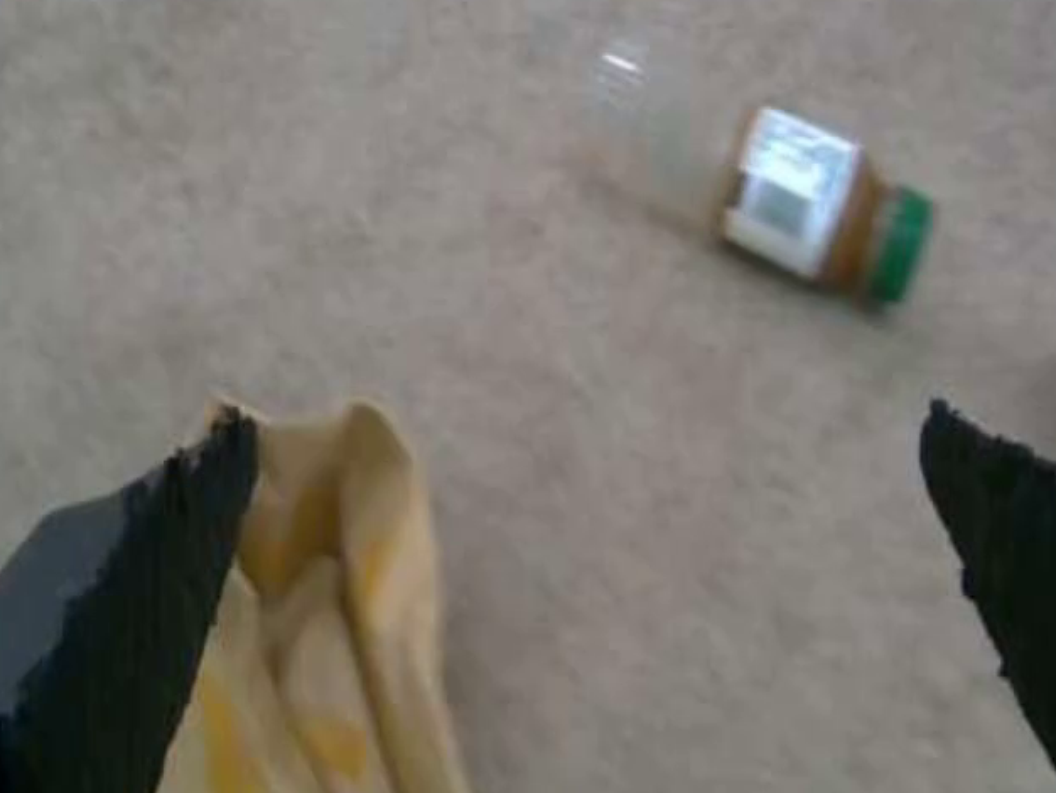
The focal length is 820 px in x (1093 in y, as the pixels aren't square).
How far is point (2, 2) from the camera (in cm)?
47.7
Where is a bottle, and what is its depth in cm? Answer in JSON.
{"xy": [761, 179], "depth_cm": 37.7}
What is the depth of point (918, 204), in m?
0.370
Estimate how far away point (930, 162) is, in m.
0.465
